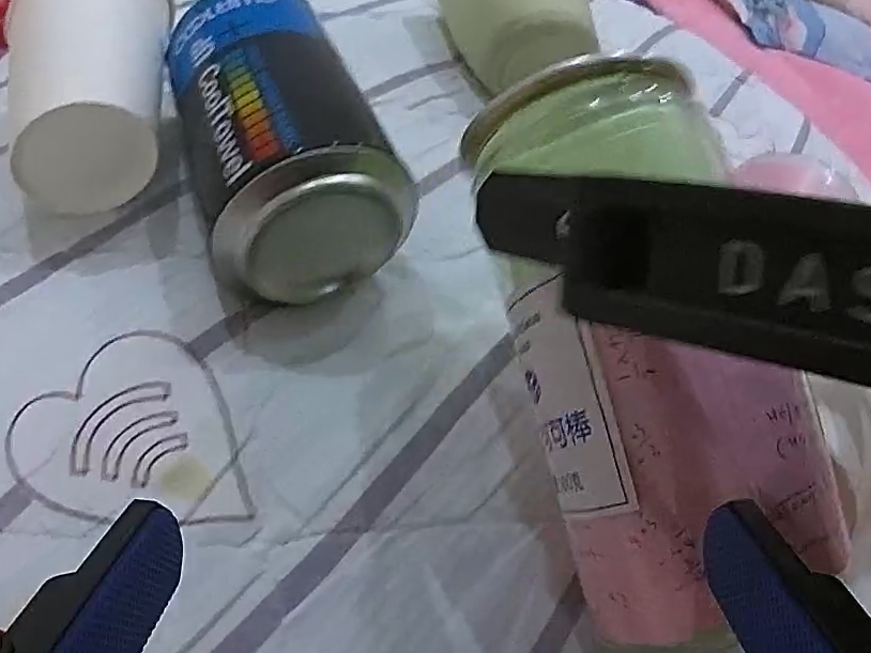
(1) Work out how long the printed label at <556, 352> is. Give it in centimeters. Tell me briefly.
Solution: The longest measurement of the printed label at <556, 352> is around 5.2 cm.
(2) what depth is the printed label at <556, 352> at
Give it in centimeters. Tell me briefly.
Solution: The depth of the printed label at <556, 352> is 14.2 cm.
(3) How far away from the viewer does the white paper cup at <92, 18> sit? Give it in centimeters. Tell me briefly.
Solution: The white paper cup at <92, 18> sits 18.7 cm from the camera.
